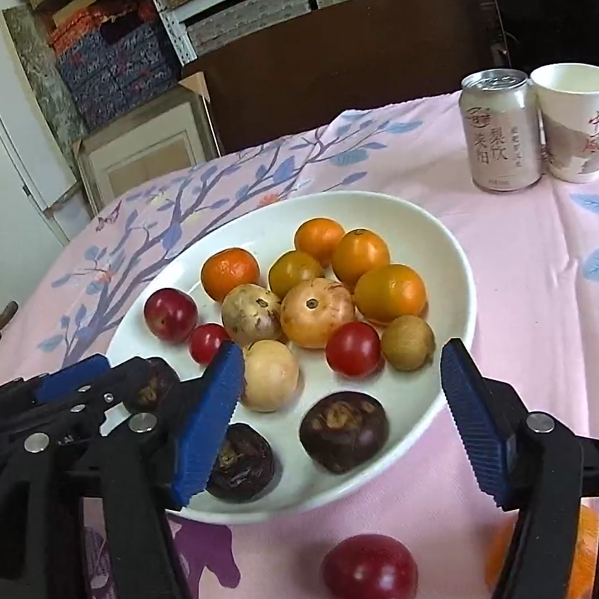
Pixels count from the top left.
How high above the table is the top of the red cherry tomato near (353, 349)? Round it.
It reaches 0.03 m.

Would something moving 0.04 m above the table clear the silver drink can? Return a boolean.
False

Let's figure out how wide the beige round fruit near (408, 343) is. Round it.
It's about 0.03 m across.

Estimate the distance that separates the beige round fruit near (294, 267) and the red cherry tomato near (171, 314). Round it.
roughly 0.10 m

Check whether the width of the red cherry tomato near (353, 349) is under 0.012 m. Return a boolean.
False

